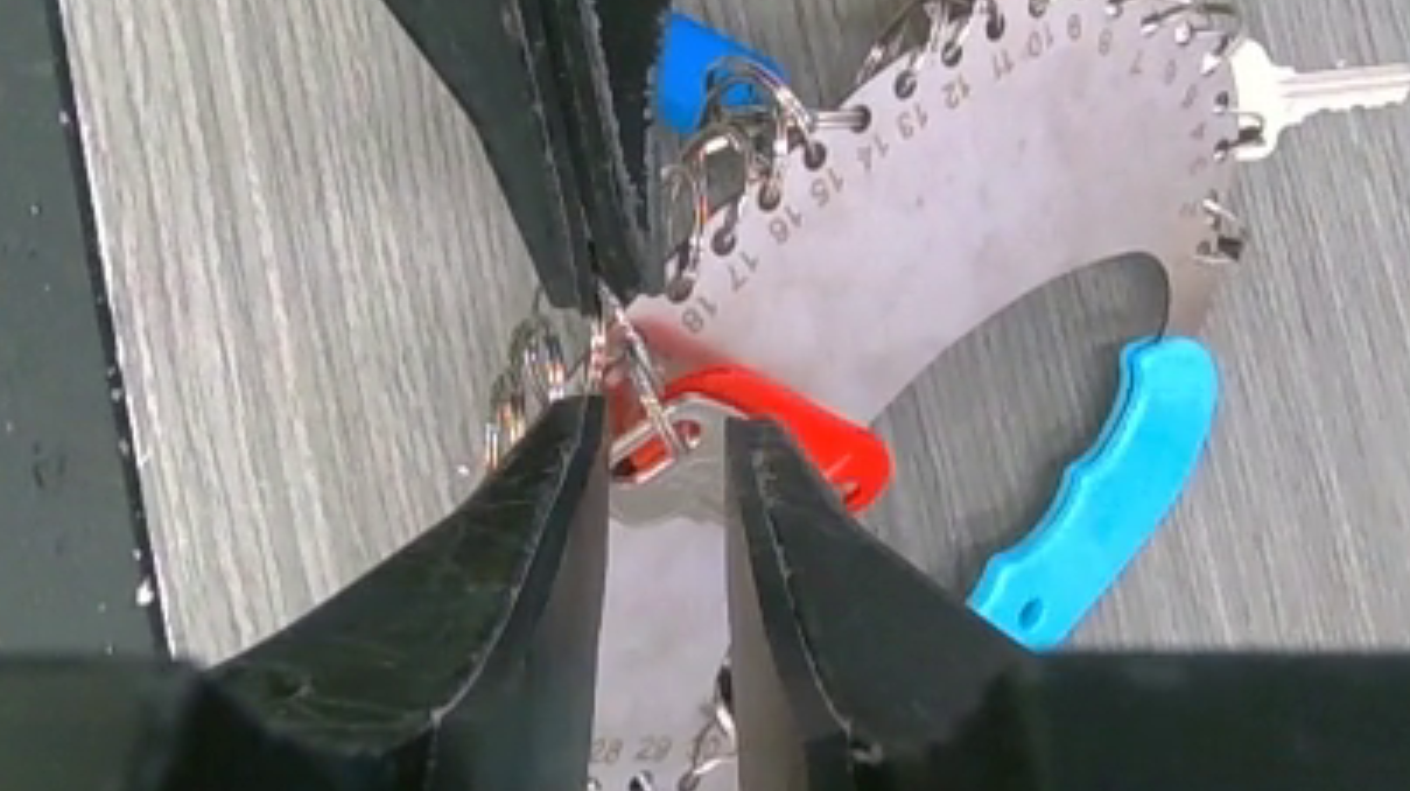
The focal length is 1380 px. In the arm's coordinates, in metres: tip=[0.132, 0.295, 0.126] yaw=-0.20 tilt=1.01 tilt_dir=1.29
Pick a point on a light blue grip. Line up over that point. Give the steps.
Light blue grip: at (1047, 579)
Spot straight below the gripper: (627, 447)
Gap right in the picture ≈ 0.082 m
Gap up in the picture ≈ -0.023 m
Picture right, in the arm's axes = (cos(yaw), sin(yaw)) = (cos(-0.20), sin(-0.20)) = (0.980, -0.199)
Picture up, in the arm's axes = (-sin(yaw), cos(yaw)) = (0.199, 0.980)
Move = gap right * picture right + gap up * picture up = 0.082 * (0.980, -0.199) + (-0.023) * (0.199, 0.980) = (0.076, -0.039) m
Goal = tip + move = (0.132, 0.295) + (0.076, -0.039) = (0.208, 0.256) m
Distance to move = sqrt(0.076^2 + (-0.039)^2) = 0.085 m
Already lined up (within 0.02 m)? 0.085 >= 0.02, so no
